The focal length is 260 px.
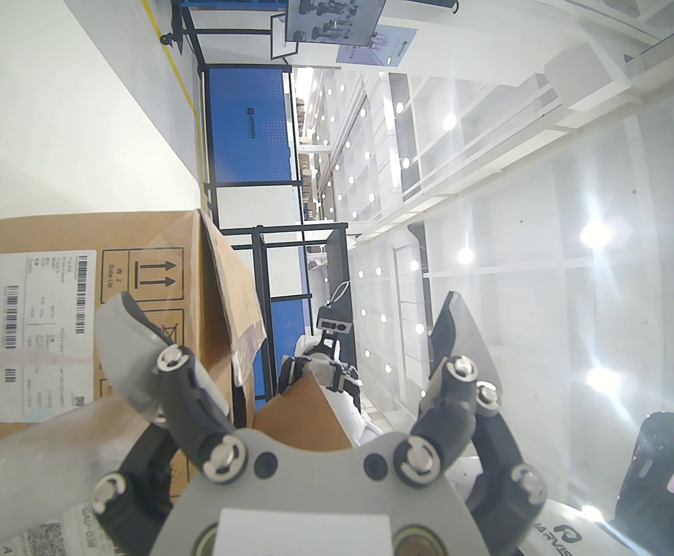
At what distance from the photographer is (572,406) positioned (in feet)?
11.48

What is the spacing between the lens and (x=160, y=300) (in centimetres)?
13.0

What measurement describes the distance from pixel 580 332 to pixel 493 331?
4.451 feet

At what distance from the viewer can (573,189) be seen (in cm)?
359.0

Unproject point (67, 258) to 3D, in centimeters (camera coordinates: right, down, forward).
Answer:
(-14.7, -1.1, 12.5)

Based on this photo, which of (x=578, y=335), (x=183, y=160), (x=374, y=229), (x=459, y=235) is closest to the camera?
(x=183, y=160)

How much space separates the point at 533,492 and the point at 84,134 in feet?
1.45

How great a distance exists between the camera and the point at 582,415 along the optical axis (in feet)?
11.11

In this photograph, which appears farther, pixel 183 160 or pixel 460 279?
pixel 460 279

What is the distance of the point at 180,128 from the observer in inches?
87.99

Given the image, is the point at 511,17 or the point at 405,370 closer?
the point at 511,17

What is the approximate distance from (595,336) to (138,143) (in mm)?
4778

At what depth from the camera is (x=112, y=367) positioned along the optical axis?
7.3 cm

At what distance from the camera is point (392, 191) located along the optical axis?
18.164 ft

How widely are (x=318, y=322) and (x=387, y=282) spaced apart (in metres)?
5.73

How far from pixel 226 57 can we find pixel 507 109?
13.751 ft

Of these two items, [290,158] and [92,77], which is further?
[290,158]

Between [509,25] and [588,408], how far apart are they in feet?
16.19

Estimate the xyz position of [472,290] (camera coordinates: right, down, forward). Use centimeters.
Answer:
(253.0, 22.8, 490.5)

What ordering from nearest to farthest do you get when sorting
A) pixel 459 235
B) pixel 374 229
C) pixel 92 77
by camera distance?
1. pixel 92 77
2. pixel 459 235
3. pixel 374 229

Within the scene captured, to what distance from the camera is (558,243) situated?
12.366 ft

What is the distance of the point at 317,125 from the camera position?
4.97 metres

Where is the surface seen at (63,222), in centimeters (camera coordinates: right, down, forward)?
(-15.1, -3.1, 12.7)
